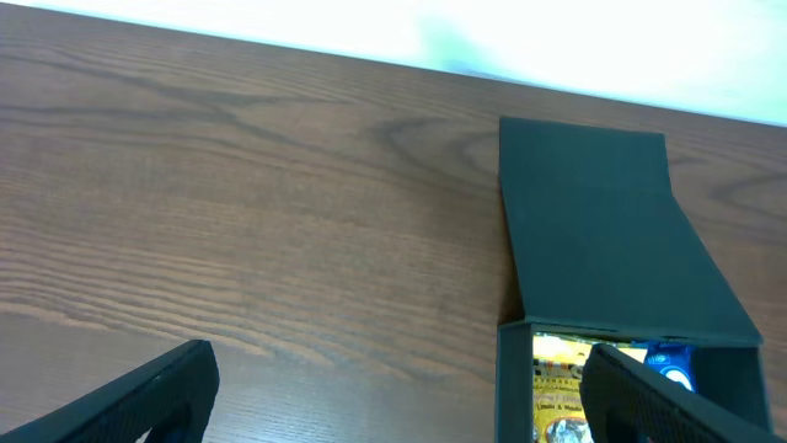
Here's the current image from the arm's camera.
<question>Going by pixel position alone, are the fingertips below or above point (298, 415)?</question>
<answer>Above</answer>
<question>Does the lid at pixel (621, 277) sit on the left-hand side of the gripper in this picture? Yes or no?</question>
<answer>No</answer>
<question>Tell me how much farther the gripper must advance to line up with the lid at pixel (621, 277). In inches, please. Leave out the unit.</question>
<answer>9.2</answer>
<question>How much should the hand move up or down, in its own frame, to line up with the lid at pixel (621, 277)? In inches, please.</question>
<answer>5.3 down</answer>
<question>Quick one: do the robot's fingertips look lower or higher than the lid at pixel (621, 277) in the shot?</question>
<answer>Lower</answer>
